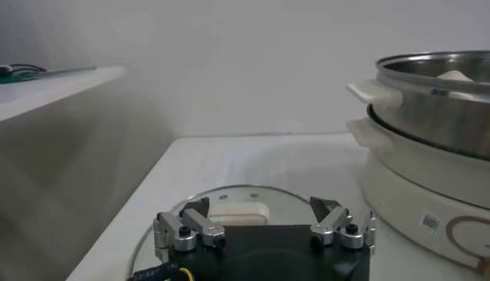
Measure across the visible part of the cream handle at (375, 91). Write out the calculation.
Actual size ≈ 7.1 cm
Edges: (348, 88), (402, 95)
Apparent size = √((402 - 348)² + (95 - 88)²) = 54 px
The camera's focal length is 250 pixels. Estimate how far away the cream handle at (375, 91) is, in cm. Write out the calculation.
Distance from the camera = focal length × actual size / apparent size = 250 × 7.1 / 54 = 32.9 cm
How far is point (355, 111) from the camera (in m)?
0.655
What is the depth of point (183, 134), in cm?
70.6
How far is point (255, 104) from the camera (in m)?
0.660
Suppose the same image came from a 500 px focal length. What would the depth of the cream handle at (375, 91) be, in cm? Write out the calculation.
Distance from the camera = focal length × actual size / apparent size = 500 × 7.1 / 54 = 65.7 cm
